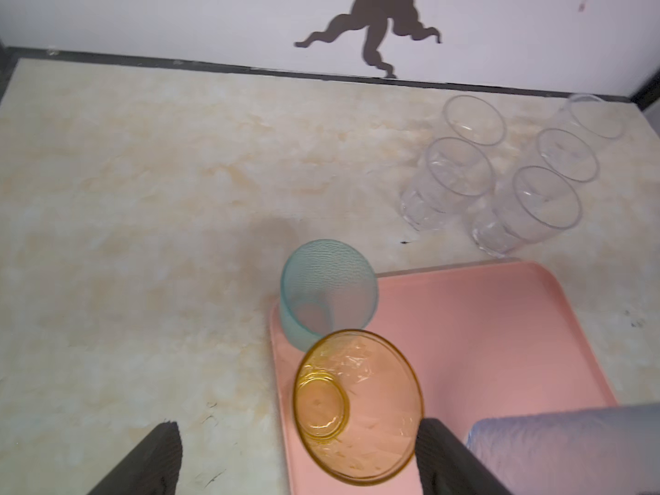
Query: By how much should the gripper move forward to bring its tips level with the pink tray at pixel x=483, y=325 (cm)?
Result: ~24.1 cm
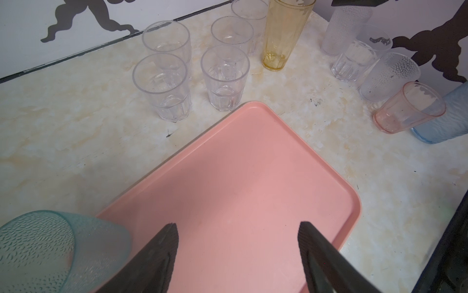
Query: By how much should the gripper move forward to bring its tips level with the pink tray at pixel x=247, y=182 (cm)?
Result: ~16.0 cm
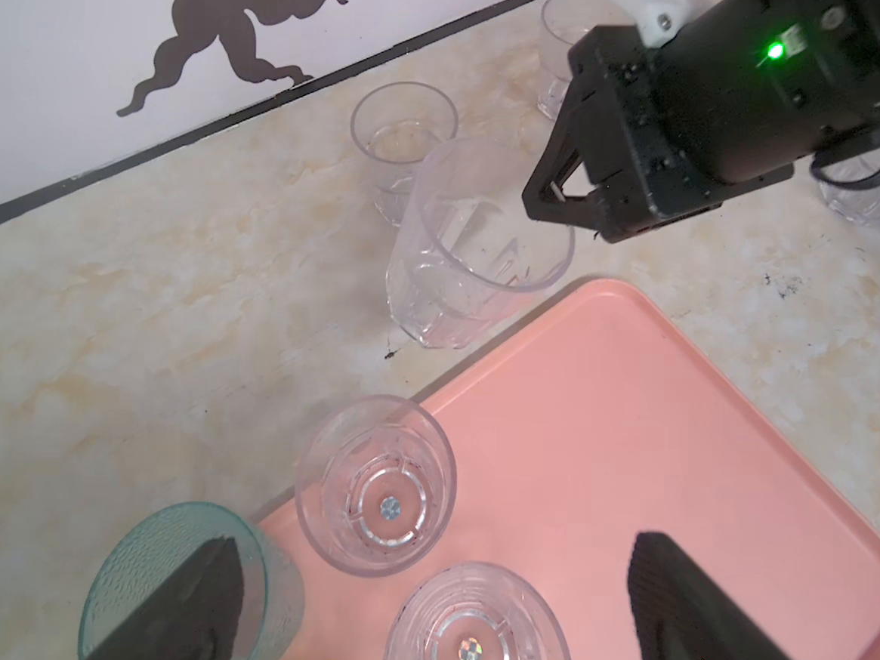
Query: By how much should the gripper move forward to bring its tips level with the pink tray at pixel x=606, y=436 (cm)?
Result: ~20.9 cm
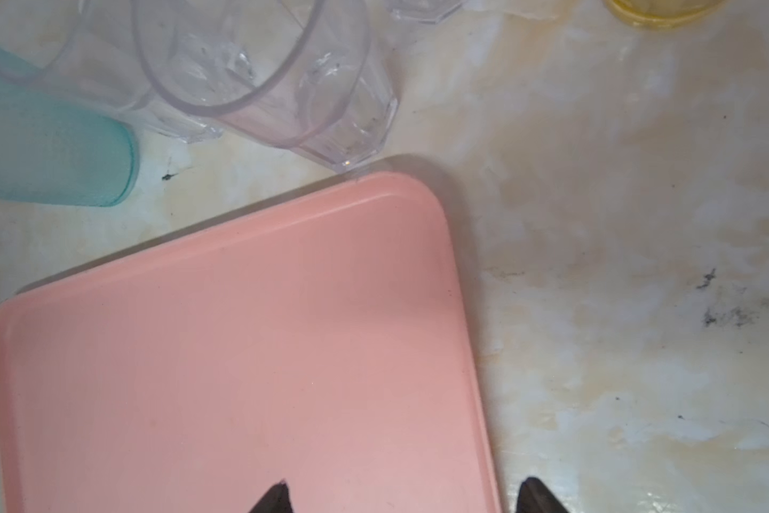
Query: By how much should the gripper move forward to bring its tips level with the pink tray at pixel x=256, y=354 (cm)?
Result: ~12.0 cm
